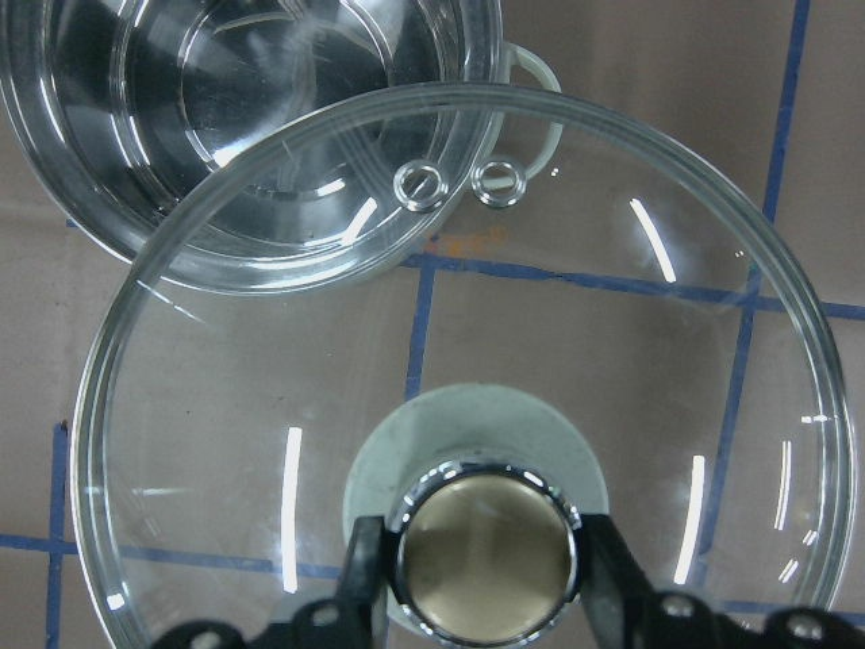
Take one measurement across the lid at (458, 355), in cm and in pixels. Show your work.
Physical span ≈ 22.6 cm
Endpoints: (85, 377), (830, 334)
Span in pixels = √((830 - 85)² + (377 - 334)²) = 746 px
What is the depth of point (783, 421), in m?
0.465
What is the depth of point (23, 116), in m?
0.294
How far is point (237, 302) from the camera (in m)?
0.418
